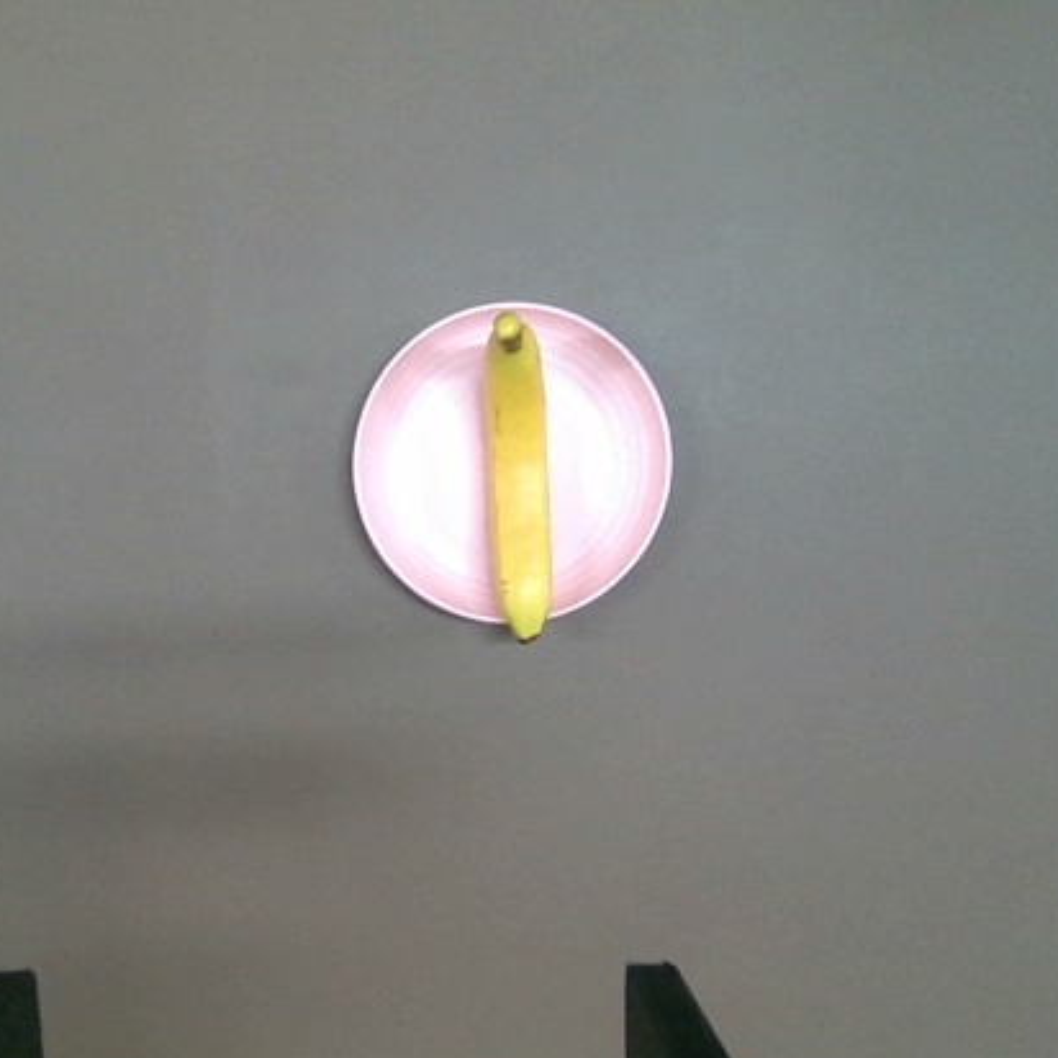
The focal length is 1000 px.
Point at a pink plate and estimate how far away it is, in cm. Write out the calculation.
Pixel: (419, 450)
Edge pixels: (355, 463), (671, 463)
Size in the image = 671 - 355 = 316 px
Real size: about 19.5 cm
Depth = focal length * real size / size in the image = 1000 * 19.5 / 316 = 61.7 cm
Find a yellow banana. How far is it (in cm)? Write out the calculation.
Pixel: (514, 396)
Edge pixels: (512, 314), (524, 640)
Size in the image = sqrt((524 - 512)^2 + (640 - 314)^2) = 326 px
Real size: about 19.5 cm
Depth = focal length * real size / size in the image = 1000 * 19.5 / 326 = 59.8 cm
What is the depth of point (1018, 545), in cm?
63.6
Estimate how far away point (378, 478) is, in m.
0.624
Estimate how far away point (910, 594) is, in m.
0.642
